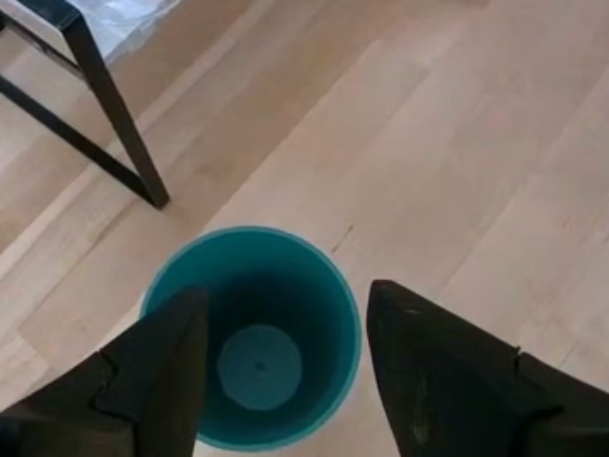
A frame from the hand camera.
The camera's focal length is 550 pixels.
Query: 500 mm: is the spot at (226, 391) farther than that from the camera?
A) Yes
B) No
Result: B
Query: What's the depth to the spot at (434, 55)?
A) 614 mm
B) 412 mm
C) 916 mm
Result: B
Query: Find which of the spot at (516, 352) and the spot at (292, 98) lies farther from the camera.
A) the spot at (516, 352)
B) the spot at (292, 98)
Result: B
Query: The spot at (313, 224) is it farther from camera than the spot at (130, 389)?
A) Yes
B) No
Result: A
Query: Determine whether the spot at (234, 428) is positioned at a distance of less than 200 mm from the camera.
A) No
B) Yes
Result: A
